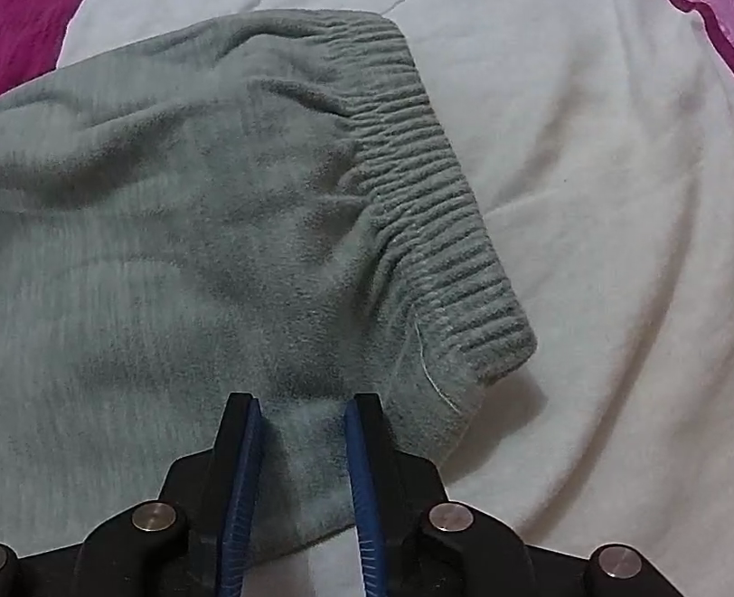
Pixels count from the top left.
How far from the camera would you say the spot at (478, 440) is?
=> Roughly 12.4 cm.
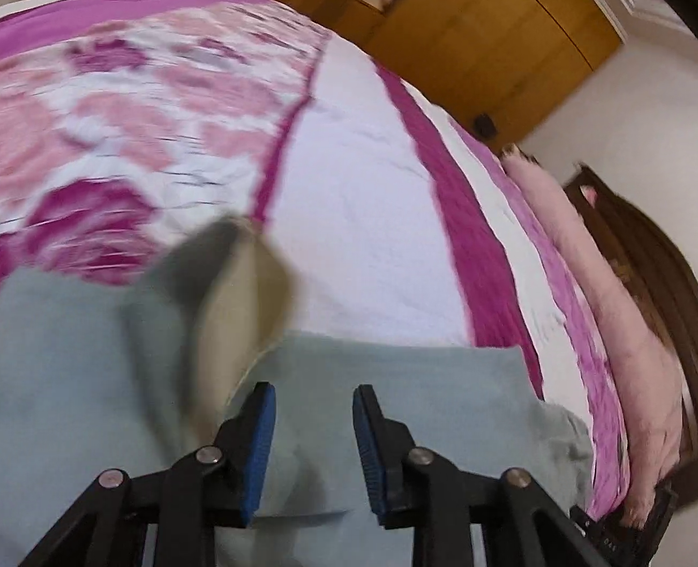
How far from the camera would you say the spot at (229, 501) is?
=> Roughly 5.8 cm.
